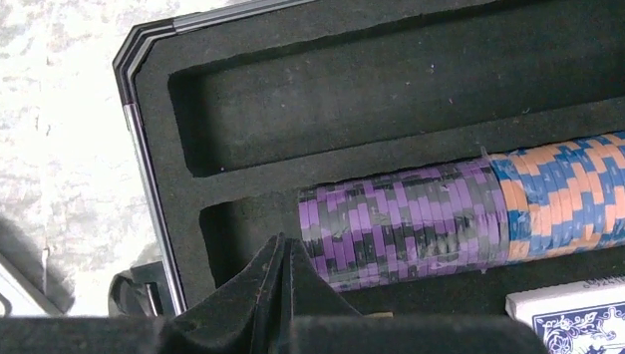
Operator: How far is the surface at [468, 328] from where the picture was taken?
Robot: 3 cm
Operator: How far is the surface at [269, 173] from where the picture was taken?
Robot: 16 cm
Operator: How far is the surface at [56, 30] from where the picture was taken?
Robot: 21 cm
